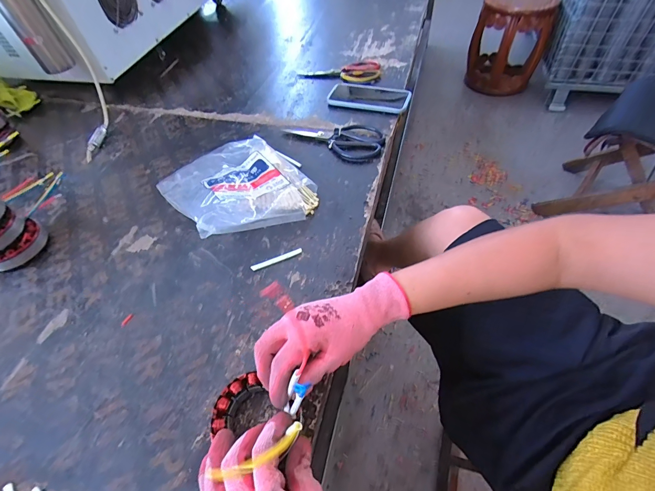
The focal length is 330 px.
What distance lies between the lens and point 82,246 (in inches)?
20.07

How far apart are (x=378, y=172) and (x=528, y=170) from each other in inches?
41.04

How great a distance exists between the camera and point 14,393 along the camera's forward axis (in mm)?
372

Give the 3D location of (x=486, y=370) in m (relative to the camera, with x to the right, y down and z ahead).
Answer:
(0.225, 0.177, 0.467)

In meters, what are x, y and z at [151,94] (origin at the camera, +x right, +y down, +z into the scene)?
(-0.416, -0.357, 0.779)

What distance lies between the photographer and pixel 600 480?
0.983 ft

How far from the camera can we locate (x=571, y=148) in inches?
51.35

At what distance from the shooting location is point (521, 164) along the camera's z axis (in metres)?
1.323

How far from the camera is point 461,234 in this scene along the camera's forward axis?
0.469 m

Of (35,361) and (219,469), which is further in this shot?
(35,361)

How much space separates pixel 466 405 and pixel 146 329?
1.464ft

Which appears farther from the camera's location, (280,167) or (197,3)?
(197,3)

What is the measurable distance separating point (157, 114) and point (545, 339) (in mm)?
822

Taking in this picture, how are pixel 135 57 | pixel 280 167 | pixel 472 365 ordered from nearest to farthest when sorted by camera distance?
pixel 472 365
pixel 280 167
pixel 135 57

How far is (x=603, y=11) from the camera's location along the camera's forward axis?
3.864 ft

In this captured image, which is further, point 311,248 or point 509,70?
point 509,70

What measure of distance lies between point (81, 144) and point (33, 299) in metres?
0.367

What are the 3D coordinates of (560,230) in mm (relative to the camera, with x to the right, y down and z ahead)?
(219, -15, 310)

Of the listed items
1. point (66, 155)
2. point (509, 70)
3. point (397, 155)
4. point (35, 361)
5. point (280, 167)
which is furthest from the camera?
point (509, 70)

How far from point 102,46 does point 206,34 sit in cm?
40.7

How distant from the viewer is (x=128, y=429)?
335 millimetres

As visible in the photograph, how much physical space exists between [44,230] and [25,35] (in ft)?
1.302

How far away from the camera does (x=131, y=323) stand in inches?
16.40
